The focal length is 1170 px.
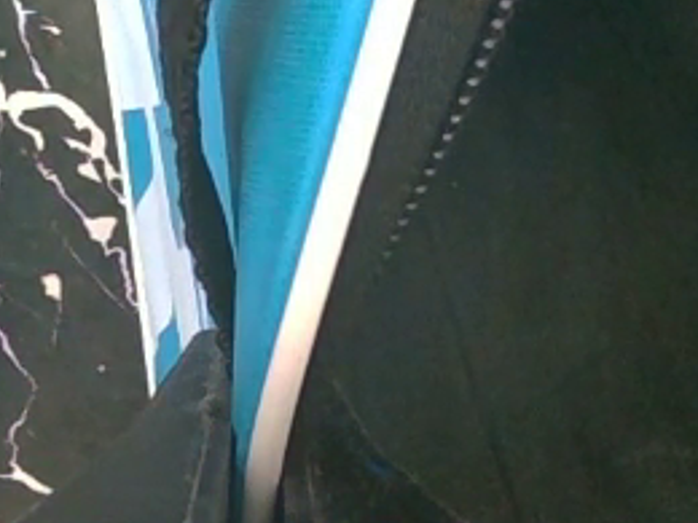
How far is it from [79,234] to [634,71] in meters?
0.148

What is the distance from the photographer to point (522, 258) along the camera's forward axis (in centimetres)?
30.1

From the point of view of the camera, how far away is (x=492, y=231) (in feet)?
0.983

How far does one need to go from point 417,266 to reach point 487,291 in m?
0.019

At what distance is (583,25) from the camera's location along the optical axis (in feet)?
0.940

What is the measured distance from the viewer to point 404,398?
0.311 m

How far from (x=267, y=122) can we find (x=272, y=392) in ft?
0.081

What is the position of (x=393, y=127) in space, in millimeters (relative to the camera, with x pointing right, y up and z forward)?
(3, 11, 94)

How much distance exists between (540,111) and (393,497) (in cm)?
21.1

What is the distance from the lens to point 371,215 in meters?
0.097

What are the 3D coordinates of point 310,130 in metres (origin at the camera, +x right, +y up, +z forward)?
(-0.003, 0.011, 0.098)

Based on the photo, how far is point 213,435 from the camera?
0.346ft

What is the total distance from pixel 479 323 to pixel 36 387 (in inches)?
4.77

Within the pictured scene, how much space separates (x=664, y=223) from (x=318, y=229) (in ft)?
0.727

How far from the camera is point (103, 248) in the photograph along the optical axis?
0.307m

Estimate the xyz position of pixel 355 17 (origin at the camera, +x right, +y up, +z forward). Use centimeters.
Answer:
(0.0, 2.0, 9.3)

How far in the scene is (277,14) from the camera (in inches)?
4.12

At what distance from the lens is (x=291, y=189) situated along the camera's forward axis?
10.1 centimetres
